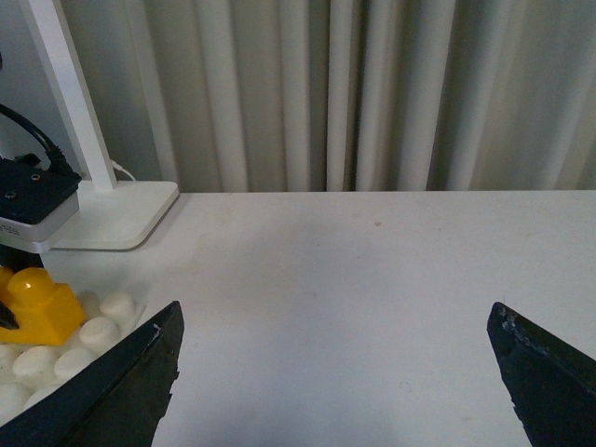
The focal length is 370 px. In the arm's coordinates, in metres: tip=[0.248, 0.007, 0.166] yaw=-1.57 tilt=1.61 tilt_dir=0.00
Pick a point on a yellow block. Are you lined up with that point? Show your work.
Yellow block: at (37, 302)
Going straight down, the gripper lands: below the image
Offset right in the image ≈ -0.195 m
Offset up in the image ≈ 0.127 m
Image right, in the arm's axes = (cos(yaw), sin(yaw)) = (cos(-1.57), sin(-1.57)) = (0.001, -1.000)
Image up, in the arm's axes = (-sin(yaw), cos(yaw)) = (1.000, 0.001)
Move = offset right · image right + offset up · image up = -0.195 · (0.001, -1.000) + 0.127 · (1.000, 0.001) = (0.127, 0.195) m
Target = tip + move = (0.248, 0.007) + (0.127, 0.195) = (0.375, 0.202) m
Length of the move = √(0.127² + 0.195²) = 0.233 m
Lined up (within 0.02 m)? 0.233 ≥ 0.02, so no
